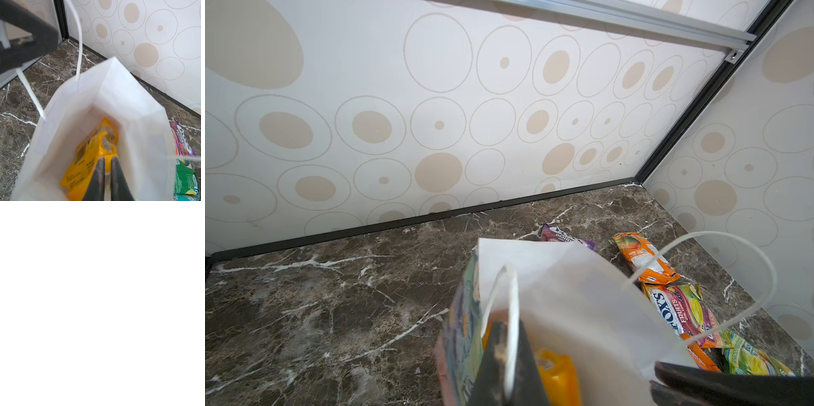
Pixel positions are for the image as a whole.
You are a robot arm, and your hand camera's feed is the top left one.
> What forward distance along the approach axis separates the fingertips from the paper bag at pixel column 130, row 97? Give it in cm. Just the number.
12.4
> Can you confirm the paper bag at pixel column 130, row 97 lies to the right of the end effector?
Yes.
